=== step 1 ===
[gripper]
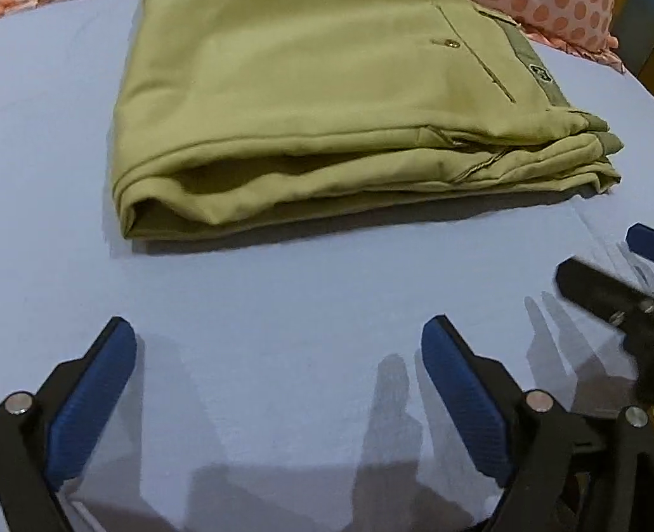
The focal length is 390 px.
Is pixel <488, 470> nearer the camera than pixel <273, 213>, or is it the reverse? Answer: pixel <488, 470>
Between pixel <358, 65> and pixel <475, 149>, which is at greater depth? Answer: pixel <358, 65>
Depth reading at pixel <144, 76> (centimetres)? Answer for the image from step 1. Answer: ~15.4 cm
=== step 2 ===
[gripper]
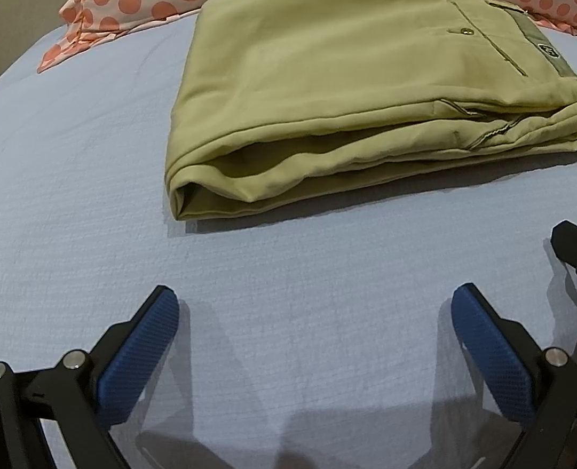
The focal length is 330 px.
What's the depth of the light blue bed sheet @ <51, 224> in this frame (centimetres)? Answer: ~14.9 cm
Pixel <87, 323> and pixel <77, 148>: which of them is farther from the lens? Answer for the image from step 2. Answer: pixel <77, 148>
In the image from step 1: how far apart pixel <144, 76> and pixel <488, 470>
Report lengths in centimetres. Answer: ~20.0 cm
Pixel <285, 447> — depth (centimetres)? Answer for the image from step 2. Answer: ~9.3 cm
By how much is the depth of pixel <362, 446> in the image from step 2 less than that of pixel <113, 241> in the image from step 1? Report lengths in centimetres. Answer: 4.1 cm
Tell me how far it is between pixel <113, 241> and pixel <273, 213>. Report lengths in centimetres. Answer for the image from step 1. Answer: ~6.3 cm
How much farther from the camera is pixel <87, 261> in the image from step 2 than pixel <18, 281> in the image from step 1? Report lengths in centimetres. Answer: 2.3 cm
